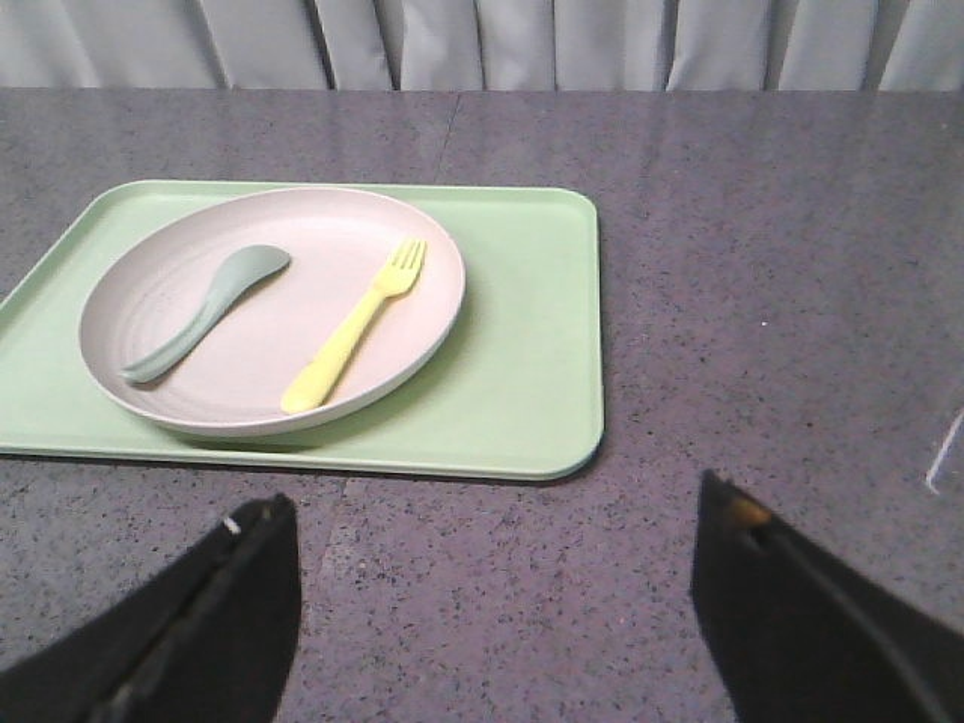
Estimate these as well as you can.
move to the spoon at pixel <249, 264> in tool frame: 0.15 metres left, then 0.05 metres down, then 0.37 metres forward
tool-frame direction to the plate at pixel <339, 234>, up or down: down
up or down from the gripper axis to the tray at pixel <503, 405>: down
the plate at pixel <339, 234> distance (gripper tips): 0.43 metres
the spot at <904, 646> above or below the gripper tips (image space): below
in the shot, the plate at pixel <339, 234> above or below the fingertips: above
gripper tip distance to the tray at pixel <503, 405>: 0.29 metres
